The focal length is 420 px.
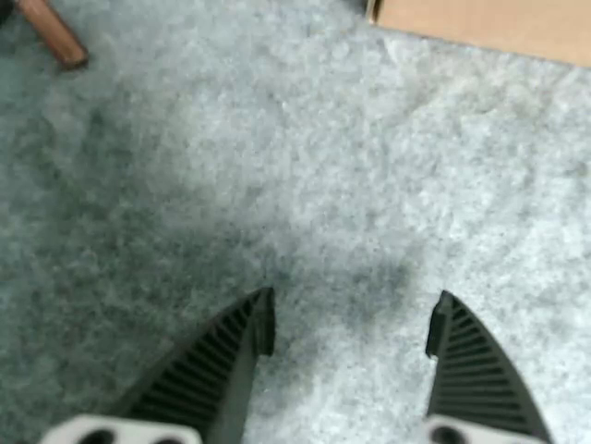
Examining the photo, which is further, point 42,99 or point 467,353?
point 42,99

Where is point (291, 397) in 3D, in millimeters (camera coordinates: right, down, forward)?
(-5, 52, 125)

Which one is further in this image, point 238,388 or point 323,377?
point 323,377

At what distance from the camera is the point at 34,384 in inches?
4.97

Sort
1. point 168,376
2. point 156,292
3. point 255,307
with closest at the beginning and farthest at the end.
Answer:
point 168,376, point 255,307, point 156,292

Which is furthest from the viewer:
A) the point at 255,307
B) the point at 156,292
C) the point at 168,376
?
the point at 156,292

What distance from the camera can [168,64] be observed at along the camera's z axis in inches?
5.56

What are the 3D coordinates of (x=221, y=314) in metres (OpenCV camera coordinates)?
(-0.021, 0.023, 0.105)

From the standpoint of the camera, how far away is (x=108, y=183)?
135 mm

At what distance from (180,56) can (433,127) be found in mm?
88

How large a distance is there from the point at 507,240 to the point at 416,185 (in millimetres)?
33

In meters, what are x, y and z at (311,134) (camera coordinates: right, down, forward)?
(0.002, -0.029, 0.137)

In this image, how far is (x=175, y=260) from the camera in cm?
13.1

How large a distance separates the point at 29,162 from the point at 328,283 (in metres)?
0.105

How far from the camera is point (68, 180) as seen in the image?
13.6 cm

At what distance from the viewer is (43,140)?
0.138m

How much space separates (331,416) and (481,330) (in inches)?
2.11

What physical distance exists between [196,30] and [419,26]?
0.075 meters

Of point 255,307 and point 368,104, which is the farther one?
point 368,104

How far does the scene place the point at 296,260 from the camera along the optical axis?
0.131 metres

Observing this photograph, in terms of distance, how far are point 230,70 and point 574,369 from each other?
0.144 meters

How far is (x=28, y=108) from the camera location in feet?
0.457

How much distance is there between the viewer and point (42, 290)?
0.131 metres
